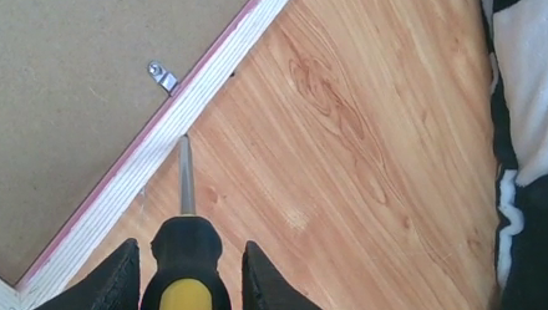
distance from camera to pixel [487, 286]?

49.6 cm

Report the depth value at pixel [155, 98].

25.3 cm

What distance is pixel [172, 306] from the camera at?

10.8 cm

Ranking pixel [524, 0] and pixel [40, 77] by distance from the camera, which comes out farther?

pixel [524, 0]

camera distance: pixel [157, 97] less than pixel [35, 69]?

no

